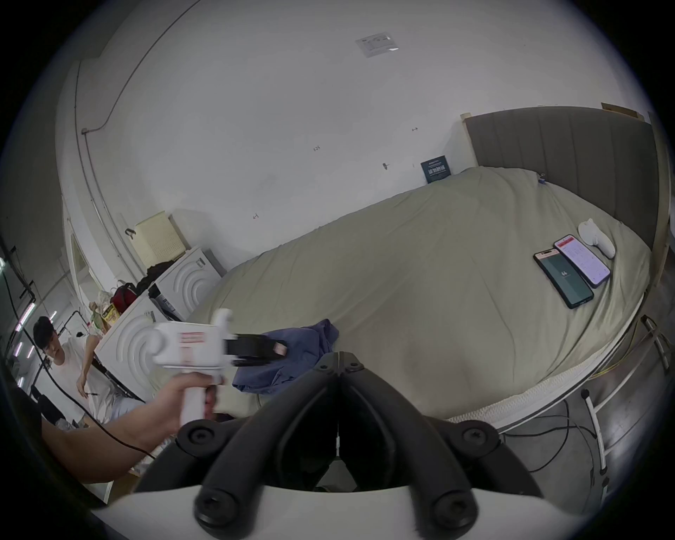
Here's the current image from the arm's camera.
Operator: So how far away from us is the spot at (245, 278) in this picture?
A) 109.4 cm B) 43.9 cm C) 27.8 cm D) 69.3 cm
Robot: A
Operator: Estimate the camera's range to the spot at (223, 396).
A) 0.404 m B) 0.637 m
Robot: A
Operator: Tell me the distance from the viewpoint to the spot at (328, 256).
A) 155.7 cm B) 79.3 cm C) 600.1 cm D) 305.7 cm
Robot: B
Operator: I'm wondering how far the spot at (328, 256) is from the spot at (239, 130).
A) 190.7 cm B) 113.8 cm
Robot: B
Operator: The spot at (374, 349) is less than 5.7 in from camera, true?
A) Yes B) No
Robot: B
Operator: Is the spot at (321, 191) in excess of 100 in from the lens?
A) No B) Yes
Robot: A
